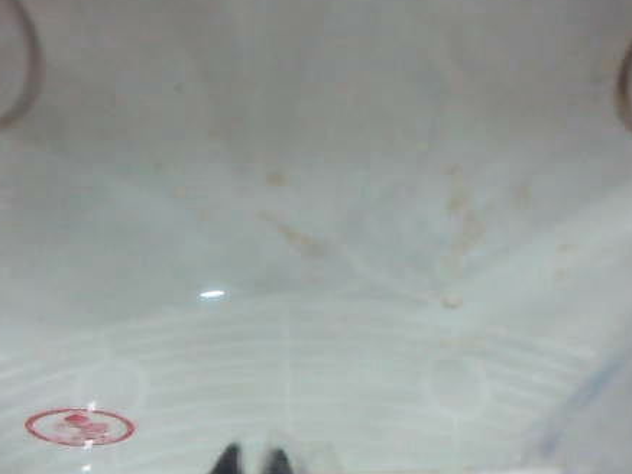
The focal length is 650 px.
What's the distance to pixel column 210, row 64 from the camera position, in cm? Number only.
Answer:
7.8
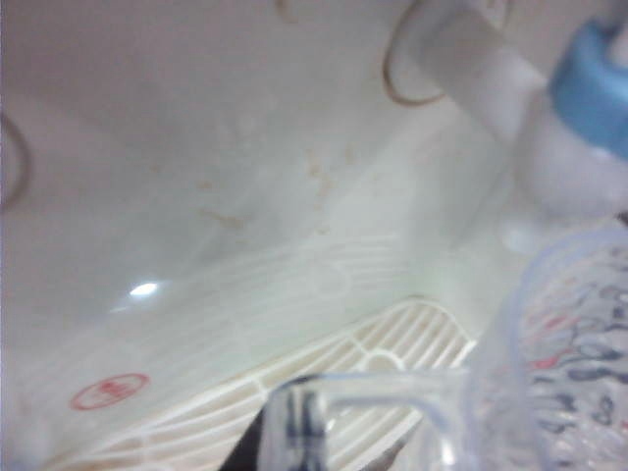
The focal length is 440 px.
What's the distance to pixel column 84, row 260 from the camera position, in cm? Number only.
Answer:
10.2
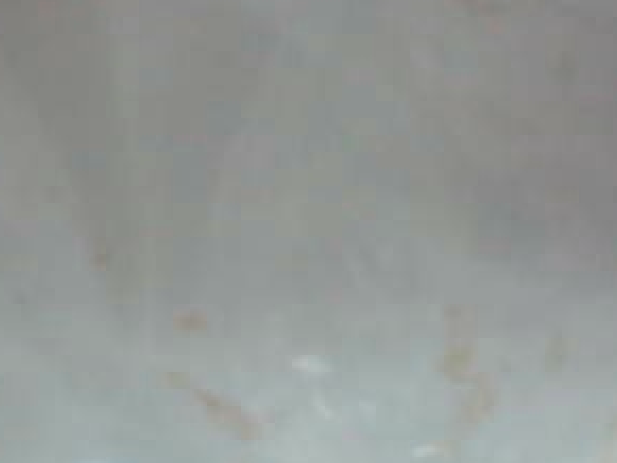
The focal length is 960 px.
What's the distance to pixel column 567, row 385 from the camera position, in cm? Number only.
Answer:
10.8
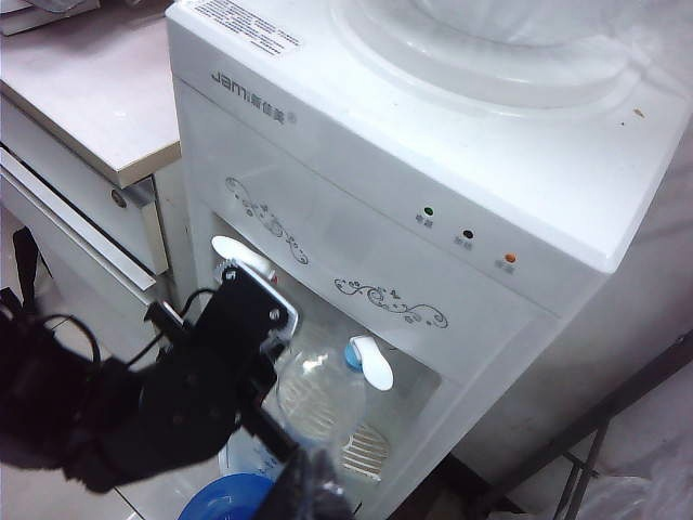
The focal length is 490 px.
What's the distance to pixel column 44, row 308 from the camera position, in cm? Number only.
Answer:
116.4
